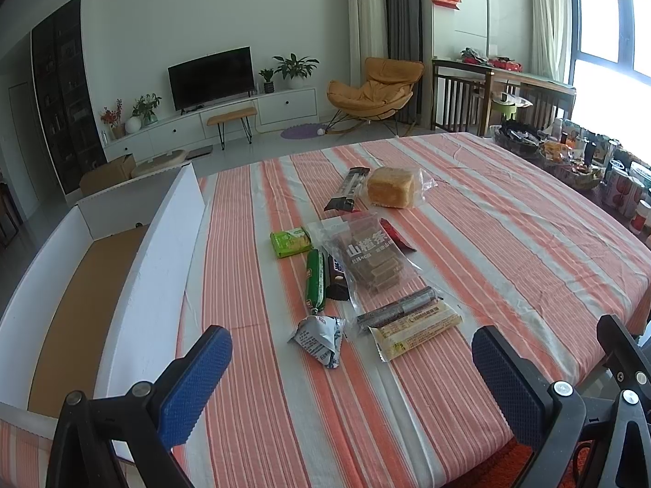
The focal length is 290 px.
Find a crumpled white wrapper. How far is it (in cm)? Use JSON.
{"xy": [321, 339], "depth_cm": 25.6}
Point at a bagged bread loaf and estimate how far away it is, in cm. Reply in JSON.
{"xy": [391, 187], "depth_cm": 45.0}
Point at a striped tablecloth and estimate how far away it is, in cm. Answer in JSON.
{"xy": [485, 251], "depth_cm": 37.5}
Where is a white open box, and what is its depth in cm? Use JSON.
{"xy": [159, 261], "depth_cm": 27.9}
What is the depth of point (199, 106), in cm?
233.5
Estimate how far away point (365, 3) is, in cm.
198.6
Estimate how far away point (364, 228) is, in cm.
37.4
